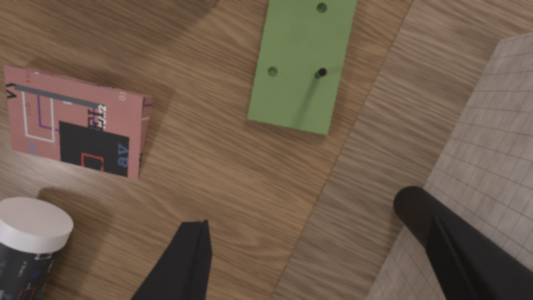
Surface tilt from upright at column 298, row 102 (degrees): 90
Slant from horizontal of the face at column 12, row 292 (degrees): 36
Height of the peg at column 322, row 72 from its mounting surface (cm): 6
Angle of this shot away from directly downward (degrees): 9
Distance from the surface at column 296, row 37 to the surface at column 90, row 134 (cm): 18
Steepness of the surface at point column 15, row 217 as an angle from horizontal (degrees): 90
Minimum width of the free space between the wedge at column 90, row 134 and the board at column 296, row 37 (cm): 8
